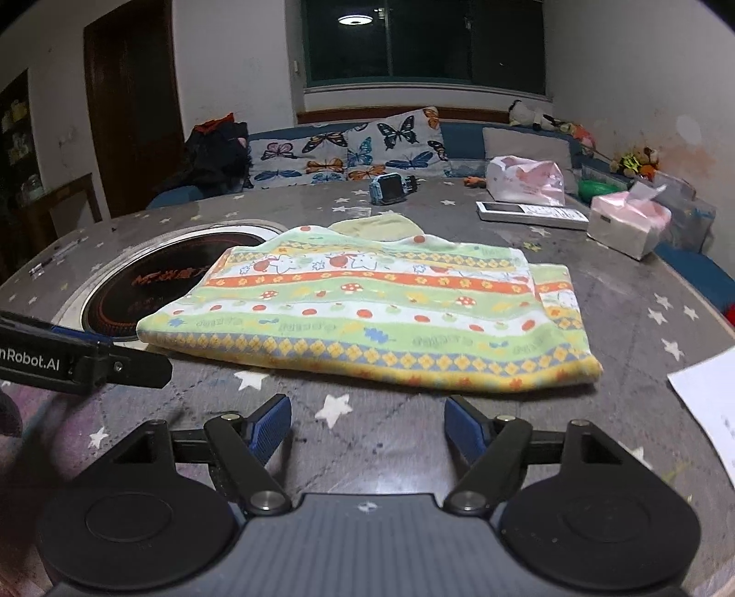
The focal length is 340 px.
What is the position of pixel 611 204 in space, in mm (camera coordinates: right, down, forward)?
(300, -139, 322)

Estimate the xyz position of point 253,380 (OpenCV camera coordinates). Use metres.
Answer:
(-0.070, 0.039, 0.203)

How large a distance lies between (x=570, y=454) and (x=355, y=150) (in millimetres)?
1977

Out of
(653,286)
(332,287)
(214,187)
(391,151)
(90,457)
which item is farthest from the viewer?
(391,151)

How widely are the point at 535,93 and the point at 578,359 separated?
320.3cm

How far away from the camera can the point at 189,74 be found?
162.1cm

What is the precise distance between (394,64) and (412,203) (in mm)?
2575

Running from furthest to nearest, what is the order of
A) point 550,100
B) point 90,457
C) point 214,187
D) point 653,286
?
point 550,100 → point 214,187 → point 653,286 → point 90,457

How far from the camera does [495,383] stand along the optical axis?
175mm

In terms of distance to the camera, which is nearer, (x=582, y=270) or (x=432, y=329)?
(x=432, y=329)

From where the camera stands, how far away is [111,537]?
0.036 meters

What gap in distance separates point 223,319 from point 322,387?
3.22 inches

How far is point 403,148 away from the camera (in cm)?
176.5

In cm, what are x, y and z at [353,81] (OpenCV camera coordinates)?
(-10.1, -189.9, 227.3)

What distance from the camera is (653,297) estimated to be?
25.1 cm

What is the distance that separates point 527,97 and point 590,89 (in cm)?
66.2

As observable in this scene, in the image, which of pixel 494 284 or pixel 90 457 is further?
pixel 494 284

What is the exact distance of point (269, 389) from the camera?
0.197 m

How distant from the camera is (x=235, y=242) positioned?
0.408 meters

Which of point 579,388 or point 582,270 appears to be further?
point 582,270

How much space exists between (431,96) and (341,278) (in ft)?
8.501

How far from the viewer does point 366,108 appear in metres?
2.077

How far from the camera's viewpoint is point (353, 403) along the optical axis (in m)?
0.185
